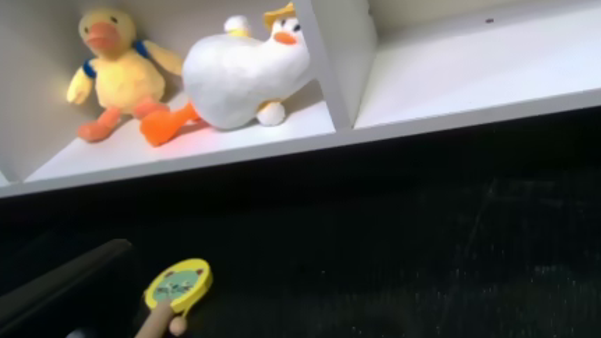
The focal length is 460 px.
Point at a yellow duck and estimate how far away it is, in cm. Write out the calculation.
Position in the image: (128, 78)
Opposite edges: (78, 71), (163, 85)
Apparent span = sqrt((163 - 78)^2 + (85 - 71)^2) = 86 px
Physical span ≈ 8.6 cm
Distance from the camera = focal length * physical span / apparent span = 460 * 8.6 / 86 = 46.0 cm
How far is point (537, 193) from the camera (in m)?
0.340
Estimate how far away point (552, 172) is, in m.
0.354
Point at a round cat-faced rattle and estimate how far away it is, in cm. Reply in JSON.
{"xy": [179, 288], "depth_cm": 33.6}
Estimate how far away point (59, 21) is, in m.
0.465
